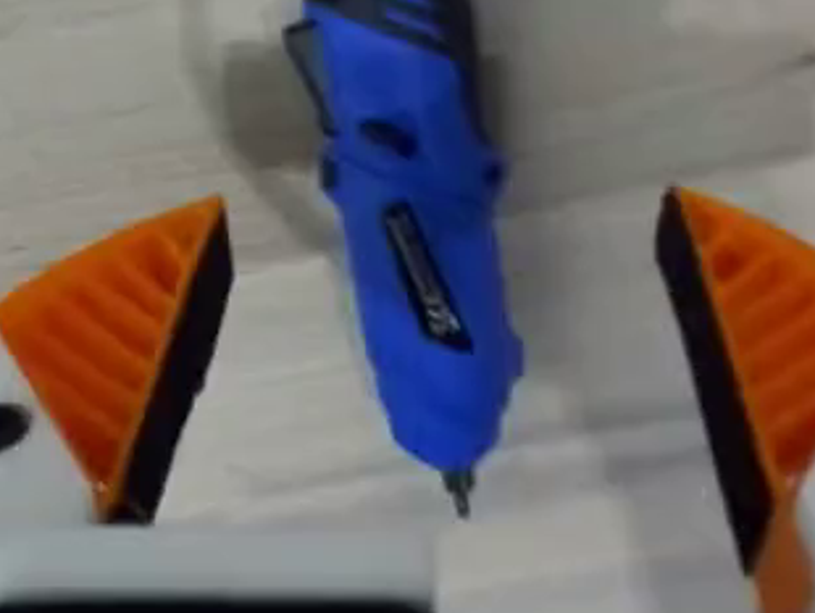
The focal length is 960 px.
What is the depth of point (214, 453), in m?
0.348
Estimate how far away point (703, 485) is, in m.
0.356
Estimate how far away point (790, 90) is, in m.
0.314
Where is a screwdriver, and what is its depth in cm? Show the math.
Location: (406, 198)
Edge pixels: (323, 176), (493, 144)
Size in pixels = √((493 − 323)² + (176 − 144)²) = 173 px
Physical size ≈ 5.1 cm
Distance from the camera = focal length × physical size ÷ size in pixels = 960 × 5.1 ÷ 173 = 28.3 cm
